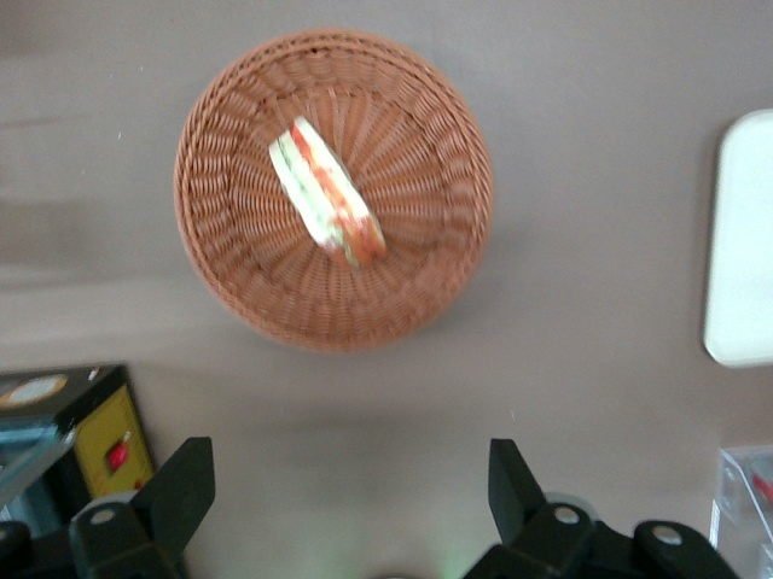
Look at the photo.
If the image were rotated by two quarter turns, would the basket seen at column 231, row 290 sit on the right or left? right
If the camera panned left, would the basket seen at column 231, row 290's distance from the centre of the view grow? no
